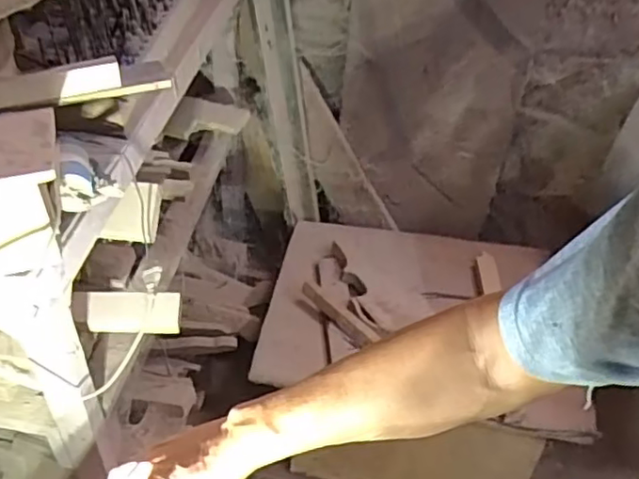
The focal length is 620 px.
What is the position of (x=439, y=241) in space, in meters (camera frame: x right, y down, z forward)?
(0.303, 0.011, 1.738)

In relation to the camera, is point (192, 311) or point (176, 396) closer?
point (176, 396)

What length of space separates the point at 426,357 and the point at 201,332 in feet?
3.09

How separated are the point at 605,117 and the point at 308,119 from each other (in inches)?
27.05

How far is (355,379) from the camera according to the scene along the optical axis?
497 mm

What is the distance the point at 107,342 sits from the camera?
3.268 ft

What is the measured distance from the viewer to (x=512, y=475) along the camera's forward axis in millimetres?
1405

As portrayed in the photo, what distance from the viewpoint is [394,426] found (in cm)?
49.1

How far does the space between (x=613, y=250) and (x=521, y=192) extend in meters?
1.42

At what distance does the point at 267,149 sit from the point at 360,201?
0.929ft

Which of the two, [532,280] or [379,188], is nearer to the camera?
[532,280]

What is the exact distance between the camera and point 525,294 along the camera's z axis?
1.397 feet

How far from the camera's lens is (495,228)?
1.79 metres

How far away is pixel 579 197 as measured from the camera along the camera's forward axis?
1734 millimetres

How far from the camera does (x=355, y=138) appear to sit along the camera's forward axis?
1.66 m

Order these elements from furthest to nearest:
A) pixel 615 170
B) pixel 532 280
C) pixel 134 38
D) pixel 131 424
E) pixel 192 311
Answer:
pixel 615 170 > pixel 192 311 > pixel 131 424 > pixel 134 38 > pixel 532 280

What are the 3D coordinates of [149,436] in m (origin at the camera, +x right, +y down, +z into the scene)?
(-0.315, 0.363, 1.092)

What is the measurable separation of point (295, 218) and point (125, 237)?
773 millimetres

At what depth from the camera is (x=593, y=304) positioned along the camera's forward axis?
36.9 centimetres

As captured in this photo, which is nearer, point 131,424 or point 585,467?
point 131,424

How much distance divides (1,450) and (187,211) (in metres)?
0.60

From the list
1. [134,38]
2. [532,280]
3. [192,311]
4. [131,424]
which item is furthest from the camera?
[192,311]

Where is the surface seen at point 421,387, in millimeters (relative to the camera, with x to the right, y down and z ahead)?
(72, 111, 475)
